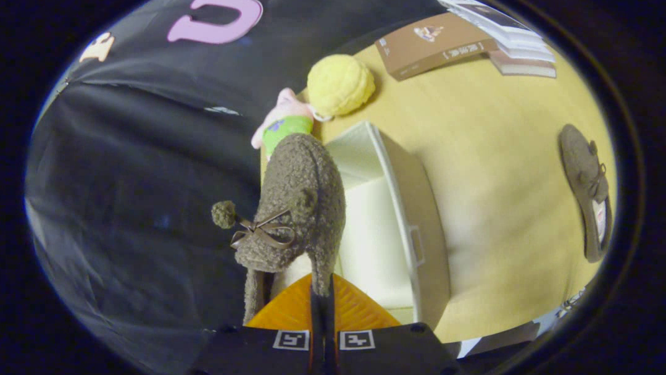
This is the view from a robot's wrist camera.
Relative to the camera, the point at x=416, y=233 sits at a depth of 16.5 centimetres.
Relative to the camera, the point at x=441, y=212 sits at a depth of 28.9 centimetres.
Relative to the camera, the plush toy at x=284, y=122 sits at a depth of 46.8 centimetres.
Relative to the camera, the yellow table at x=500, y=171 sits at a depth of 23.0 centimetres.
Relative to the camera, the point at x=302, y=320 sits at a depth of 7.9 centimetres.
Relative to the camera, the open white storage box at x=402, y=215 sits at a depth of 15.3 centimetres.
